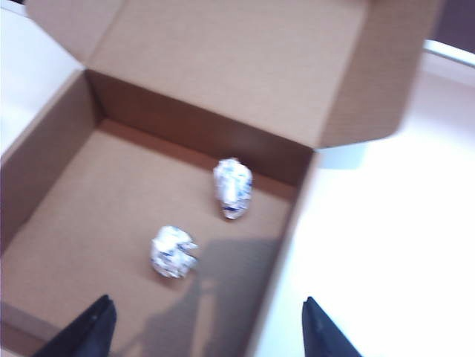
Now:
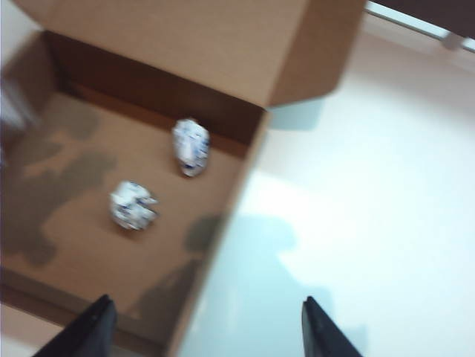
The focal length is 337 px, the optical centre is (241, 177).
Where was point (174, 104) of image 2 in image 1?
[215, 143]
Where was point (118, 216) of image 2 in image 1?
[159, 263]
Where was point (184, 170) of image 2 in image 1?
[226, 213]
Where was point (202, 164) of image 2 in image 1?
[245, 206]
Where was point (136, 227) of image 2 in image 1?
[177, 275]
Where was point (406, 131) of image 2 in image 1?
[459, 171]
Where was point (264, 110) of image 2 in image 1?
[314, 151]
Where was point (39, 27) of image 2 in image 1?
[81, 66]
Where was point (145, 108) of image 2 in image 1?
[185, 146]
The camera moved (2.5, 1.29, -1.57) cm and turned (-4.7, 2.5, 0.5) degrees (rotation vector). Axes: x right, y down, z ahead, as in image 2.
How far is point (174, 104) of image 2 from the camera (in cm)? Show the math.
Same point in image 1: (215, 143)
Lens distortion: small
Corrected for the turn = (215, 143) rotated by (4.7, -2.5, -0.5) degrees = (199, 115)
Parallax in x = 199 - 174 = 25 px
Pixels from centre = 199 - 241 = -42 px
Depth = (focal length × move right - pixels from centre × move ahead) / parallax = (337 × 2.5 - (-42) × (-1.57)) / 25 = (842.5 - 65.94) / 25 = 776.56 / 25 = 31.1 cm
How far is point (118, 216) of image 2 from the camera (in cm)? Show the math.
Same point in image 1: (159, 263)
Lens distortion: small
Corrected for the turn = (159, 263) rotated by (4.7, -2.5, -0.5) degrees = (145, 236)
Parallax in x = 145 - 118 = 27 px
Pixels from centre = 145 - 241 = -96 px
Depth = (focal length × move right - pixels from centre × move ahead) / parallax = (337 × 2.5 - (-96) × (-1.57)) / 27 = (842.5 - 150.72) / 27 = 691.78 / 27 = 25.6 cm
